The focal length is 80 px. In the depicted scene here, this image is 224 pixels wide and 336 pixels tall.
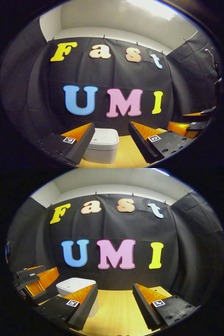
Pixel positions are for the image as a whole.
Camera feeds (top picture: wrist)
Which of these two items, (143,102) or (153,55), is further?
(153,55)

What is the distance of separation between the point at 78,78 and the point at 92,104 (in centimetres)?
31.2

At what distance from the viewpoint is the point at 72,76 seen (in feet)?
2.114

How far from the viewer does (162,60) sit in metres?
0.860

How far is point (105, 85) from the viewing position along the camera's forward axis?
0.685m

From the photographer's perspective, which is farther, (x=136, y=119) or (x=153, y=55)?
(x=153, y=55)

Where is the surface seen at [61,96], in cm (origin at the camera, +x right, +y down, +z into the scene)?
(-48.5, 13.0, 59.3)

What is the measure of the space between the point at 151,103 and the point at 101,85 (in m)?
0.572

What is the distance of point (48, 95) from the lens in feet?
1.832

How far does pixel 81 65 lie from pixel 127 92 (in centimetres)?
54.6

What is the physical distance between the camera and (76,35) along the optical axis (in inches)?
36.82

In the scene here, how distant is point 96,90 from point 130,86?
0.324 m

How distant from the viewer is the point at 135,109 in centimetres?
67.6

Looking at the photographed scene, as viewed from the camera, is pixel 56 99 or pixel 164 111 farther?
pixel 164 111

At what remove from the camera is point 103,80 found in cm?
69.2

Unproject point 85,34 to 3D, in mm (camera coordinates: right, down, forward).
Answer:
(-462, -987, 970)

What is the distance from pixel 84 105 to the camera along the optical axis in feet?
2.038
